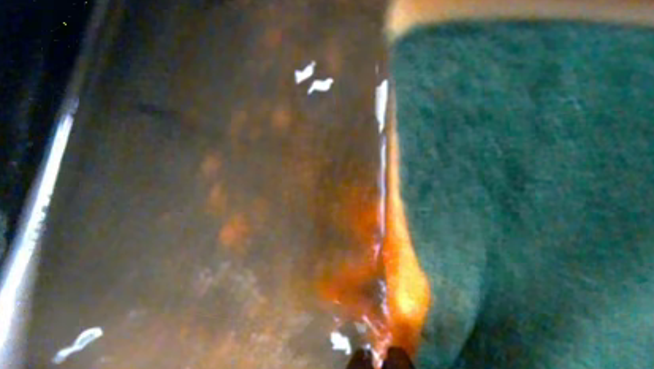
(1) Using depth, how far is pixel [355, 265] from the green sponge at [621, 227]? A rough figure will do. Say it as you would aloud.
Solution: fifty-four millimetres
(2) Tell me how far into the scene pixel [246, 83] sits, measured from the camera. A rough figure will do. Say it as you would aloud.
Solution: ninety-nine millimetres
(3) What is the distance between the camera and the green sponge at [621, 227]? A rough figure will do. Say it as you would aloud.
Solution: ninety-four millimetres
(4) Measure pixel [246, 83] to pixel [92, 260], straight line. A rough figure will do. Say it as you would aloud.
Solution: fifty-three millimetres
(5) Work out how far pixel [355, 265] is from the camera's viewpoint. A rough figure will do. Say it as you would aloud.
Solution: one hundred seven millimetres
(6) how far away is pixel [92, 260] from the camera in this shot
A rough figure will do. Say it as you would aloud.
Solution: one hundred seventeen millimetres
(7) Could you figure out which of pixel [393, 368] and pixel [368, 341] is farther away?
Solution: pixel [368, 341]
